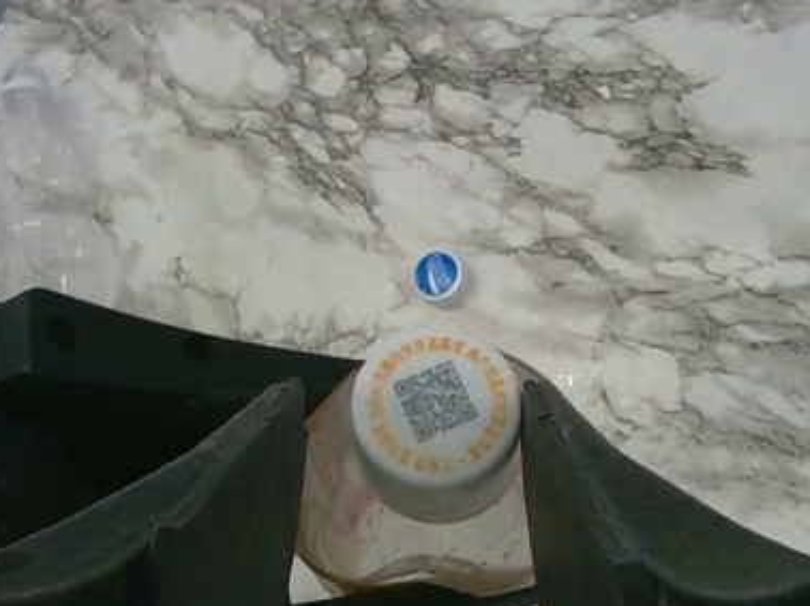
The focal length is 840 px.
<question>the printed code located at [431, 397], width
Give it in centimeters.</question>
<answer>1.1</answer>
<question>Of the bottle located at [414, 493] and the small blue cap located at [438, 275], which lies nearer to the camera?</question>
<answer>bottle</answer>
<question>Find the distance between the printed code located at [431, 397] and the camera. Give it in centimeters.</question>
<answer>14.3</answer>
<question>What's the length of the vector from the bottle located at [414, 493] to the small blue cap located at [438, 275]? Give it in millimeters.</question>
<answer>317</answer>
